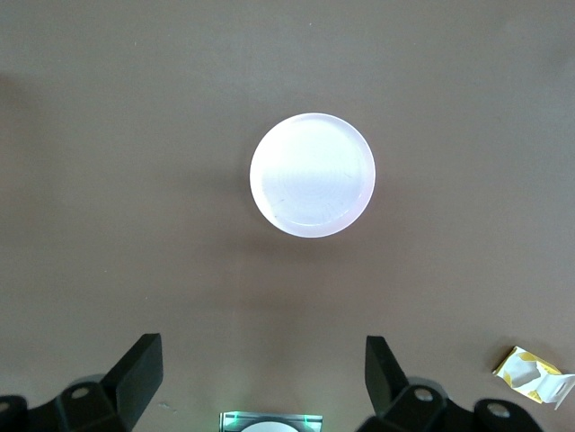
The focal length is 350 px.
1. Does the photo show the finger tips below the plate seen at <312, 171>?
Yes.
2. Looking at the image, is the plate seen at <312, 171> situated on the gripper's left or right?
Hmm, right.
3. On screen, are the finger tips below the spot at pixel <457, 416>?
No.
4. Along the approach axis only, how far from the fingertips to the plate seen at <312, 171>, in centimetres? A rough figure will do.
37 cm in the pointing direction.
